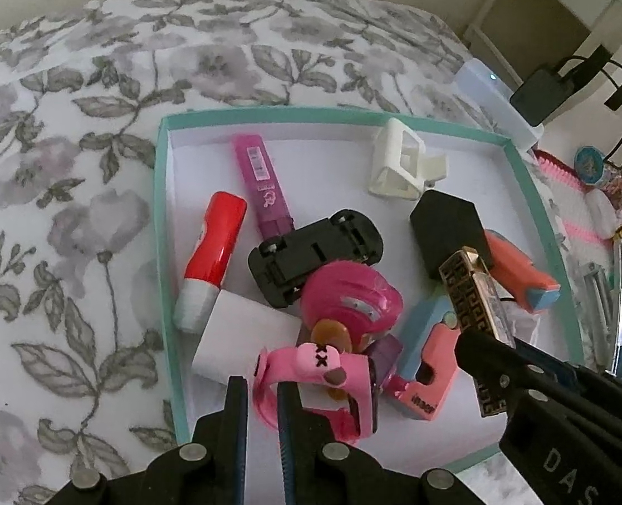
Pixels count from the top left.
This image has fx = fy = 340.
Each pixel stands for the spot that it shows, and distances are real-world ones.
Pixel 121,230 and pixel 244,336 sit about 10 centimeters from each other.
Between pixel 244,336 and pixel 291,489, the nearer to the camera turns out to be pixel 291,489.
In the real scene, pixel 5,352 and pixel 39,473 are separated by 8 centimeters, point to point.
Pixel 121,230 is at a depth of 18 centimeters.
The photo places pixel 5,352 at a depth of 13 centimeters.
Ranking pixel 39,473 and pixel 11,163 by depth, the farther comes out as pixel 11,163.
